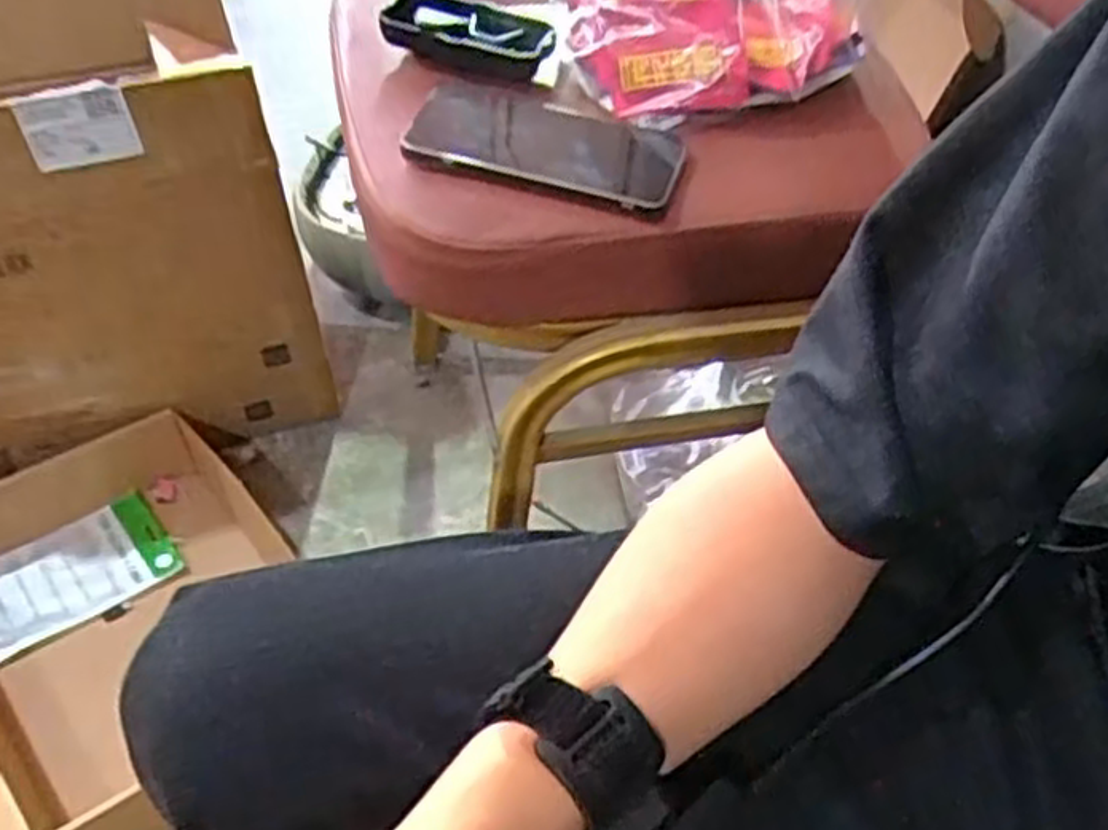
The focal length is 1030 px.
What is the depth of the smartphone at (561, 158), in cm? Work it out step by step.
Opposite edges: (415, 113), (682, 176)
Physical size across the view ≈ 17.0 cm
Size in the image = √((682 − 415)² + (176 − 113)²) = 274 px
Depth = focal length × physical size / size in the image = 1030 × 17.0 / 274 = 63.9 cm
